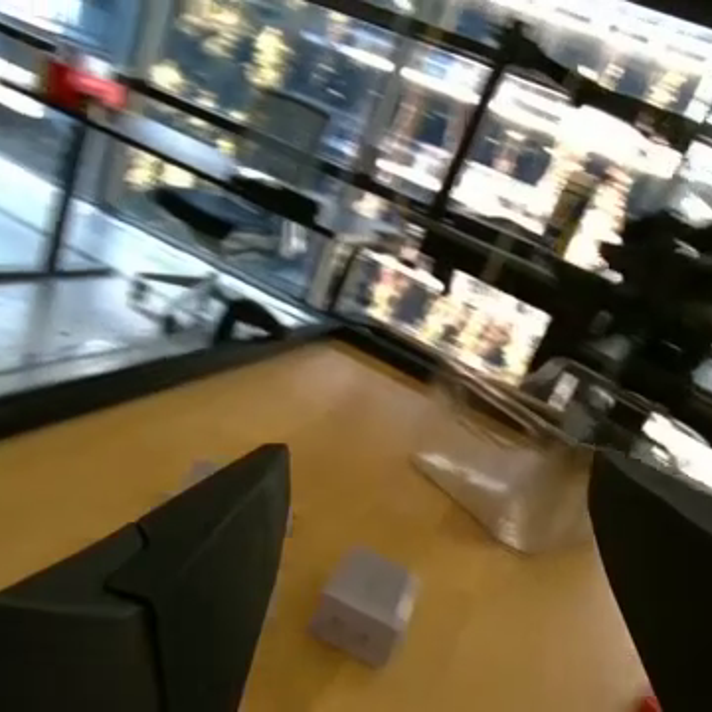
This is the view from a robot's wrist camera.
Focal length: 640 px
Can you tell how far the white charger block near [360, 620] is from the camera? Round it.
33cm

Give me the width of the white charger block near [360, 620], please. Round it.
5cm

